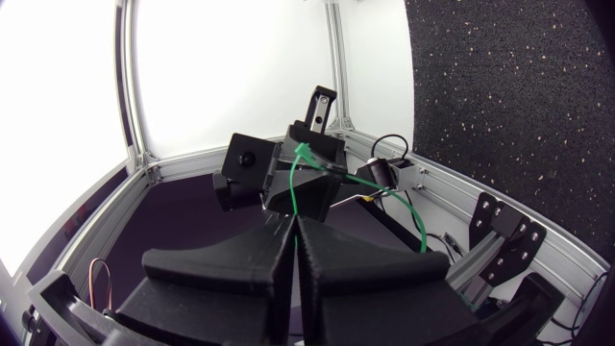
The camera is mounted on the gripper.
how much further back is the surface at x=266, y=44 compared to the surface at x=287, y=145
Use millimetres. 505 mm.
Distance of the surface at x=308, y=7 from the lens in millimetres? 660 mm.
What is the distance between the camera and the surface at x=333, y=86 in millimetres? 776 mm.
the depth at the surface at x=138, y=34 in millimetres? 511 mm.
